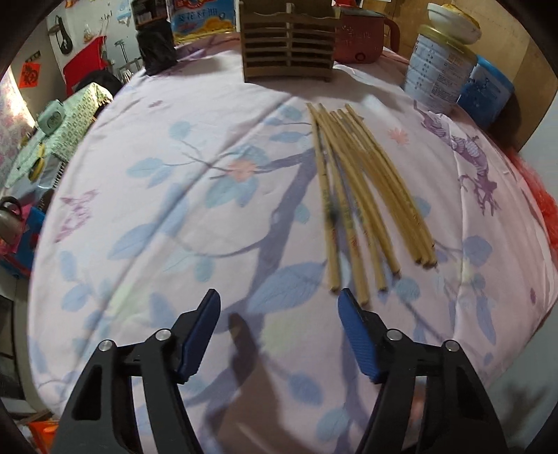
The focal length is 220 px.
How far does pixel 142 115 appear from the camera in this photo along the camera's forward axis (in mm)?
228

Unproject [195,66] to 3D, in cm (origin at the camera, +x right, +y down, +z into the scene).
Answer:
(-17.1, -34.6, 30.7)

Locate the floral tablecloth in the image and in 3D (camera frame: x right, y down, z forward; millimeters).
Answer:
(174, 217), at (-85, -17, 159)

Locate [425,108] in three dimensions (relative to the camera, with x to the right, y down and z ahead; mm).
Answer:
(275, -245, 281)

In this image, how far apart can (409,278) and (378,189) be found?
85mm

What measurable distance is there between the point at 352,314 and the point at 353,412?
0.248ft

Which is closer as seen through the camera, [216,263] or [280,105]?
[216,263]

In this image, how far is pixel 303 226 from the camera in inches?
6.34

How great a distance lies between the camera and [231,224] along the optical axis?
15.9cm

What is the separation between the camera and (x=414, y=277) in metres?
0.145

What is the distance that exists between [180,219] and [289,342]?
122 mm

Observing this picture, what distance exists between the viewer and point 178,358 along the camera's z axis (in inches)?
2.52

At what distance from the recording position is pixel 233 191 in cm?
17.2

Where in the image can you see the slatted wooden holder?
(288, 49)

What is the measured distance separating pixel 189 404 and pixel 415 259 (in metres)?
0.200

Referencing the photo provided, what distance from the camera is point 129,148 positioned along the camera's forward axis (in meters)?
0.195

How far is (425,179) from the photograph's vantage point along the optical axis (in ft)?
0.638

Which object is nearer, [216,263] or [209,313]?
[209,313]

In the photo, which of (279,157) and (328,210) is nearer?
(328,210)
